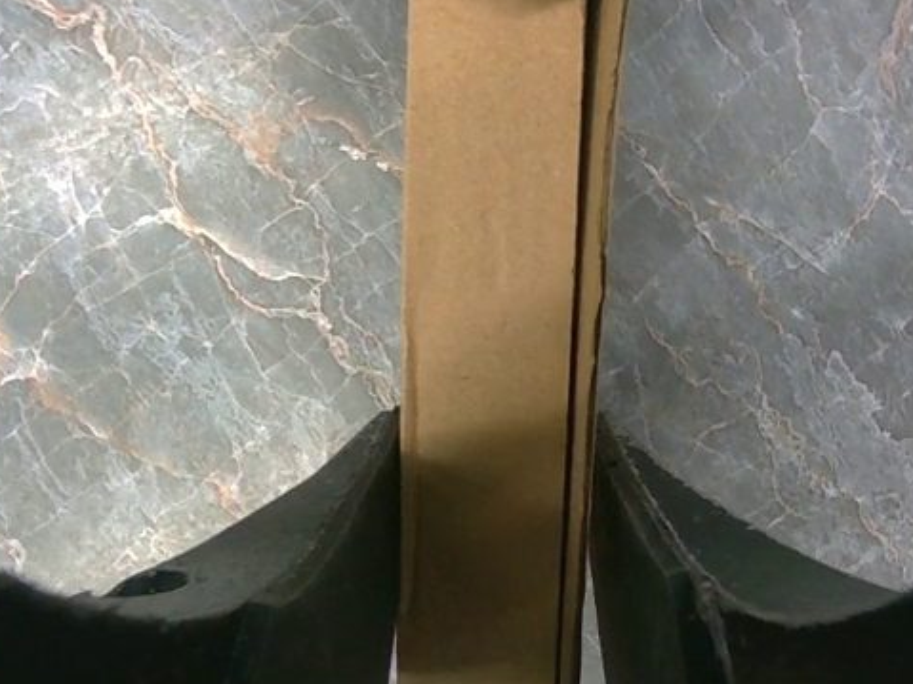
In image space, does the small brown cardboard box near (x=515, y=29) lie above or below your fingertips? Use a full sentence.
In the picture, the small brown cardboard box near (x=515, y=29) is above the fingertips.
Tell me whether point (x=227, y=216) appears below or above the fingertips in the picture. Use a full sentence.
Point (x=227, y=216) appears above the fingertips in the picture.
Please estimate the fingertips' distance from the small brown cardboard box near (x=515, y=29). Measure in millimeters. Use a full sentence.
Measured at the fingertips, my distance to the small brown cardboard box is 70mm.
